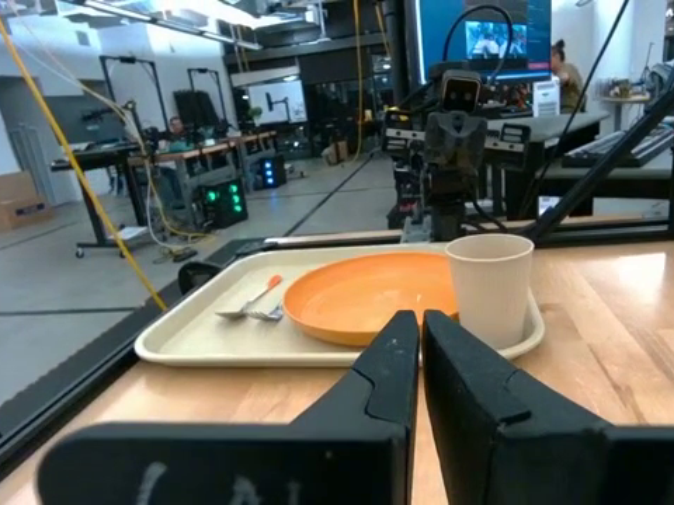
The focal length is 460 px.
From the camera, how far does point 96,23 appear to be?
5.59 meters

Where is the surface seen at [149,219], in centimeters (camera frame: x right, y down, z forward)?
(-190.2, -33.5, 480.9)

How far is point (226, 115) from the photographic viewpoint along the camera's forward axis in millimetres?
6054

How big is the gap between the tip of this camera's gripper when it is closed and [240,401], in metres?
0.37

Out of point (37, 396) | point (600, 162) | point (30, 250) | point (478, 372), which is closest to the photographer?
point (478, 372)

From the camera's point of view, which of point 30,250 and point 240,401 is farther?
point 30,250

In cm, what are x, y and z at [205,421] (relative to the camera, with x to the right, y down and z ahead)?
(-11.7, 15.2, 41.6)

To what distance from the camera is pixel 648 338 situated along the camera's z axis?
418 millimetres

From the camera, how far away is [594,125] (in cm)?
119.8

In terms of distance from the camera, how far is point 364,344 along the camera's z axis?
1.512ft

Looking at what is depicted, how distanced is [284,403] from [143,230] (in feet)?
15.44

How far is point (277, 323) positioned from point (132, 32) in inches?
251.38

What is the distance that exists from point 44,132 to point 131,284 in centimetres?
387.7

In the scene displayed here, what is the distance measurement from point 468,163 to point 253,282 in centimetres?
38.2

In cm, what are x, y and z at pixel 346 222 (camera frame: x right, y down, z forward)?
(8.8, -26.4, 401.5)

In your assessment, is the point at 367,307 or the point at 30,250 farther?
the point at 30,250

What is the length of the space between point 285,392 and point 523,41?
1.26 m

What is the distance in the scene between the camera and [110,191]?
17.651 ft

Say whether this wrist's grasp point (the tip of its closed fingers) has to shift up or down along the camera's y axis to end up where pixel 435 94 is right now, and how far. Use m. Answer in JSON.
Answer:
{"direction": "up", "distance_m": 0.239}

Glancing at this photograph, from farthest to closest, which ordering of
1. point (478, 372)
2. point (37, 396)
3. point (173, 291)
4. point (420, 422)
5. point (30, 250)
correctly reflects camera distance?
point (30, 250), point (173, 291), point (37, 396), point (420, 422), point (478, 372)

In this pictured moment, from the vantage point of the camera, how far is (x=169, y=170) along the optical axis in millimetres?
4956

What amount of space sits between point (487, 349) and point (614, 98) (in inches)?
203.73

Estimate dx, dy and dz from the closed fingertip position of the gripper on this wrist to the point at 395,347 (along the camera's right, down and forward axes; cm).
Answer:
(-0.9, -0.3, -2.5)

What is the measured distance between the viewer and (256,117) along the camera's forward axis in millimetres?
5958

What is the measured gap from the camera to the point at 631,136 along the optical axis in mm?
634

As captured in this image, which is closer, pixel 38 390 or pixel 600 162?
pixel 600 162

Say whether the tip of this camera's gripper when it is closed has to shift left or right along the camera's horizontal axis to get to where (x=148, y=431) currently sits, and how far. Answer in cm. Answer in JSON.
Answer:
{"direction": "left", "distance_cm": 3.4}
